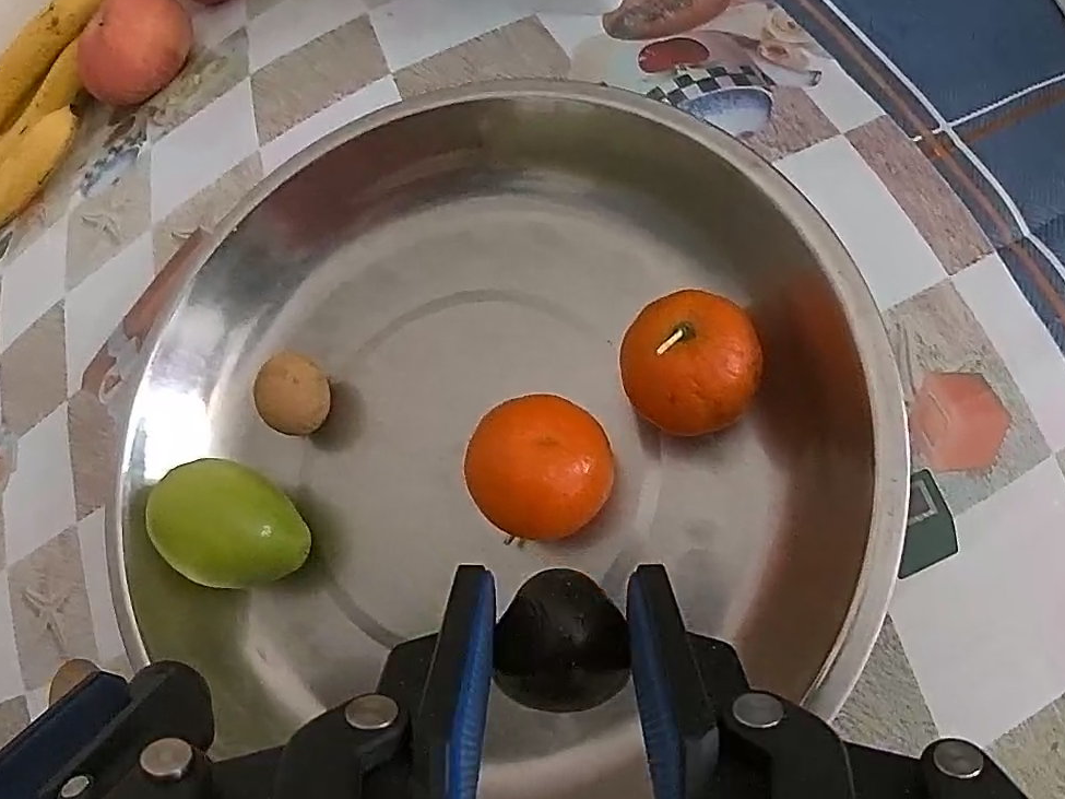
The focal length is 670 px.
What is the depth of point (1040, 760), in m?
0.130
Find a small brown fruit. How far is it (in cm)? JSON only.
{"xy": [291, 395], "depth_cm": 19.6}
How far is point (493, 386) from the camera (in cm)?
20.3
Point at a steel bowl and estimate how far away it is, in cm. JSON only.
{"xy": [460, 251], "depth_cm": 21.7}
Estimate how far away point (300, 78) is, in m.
0.272
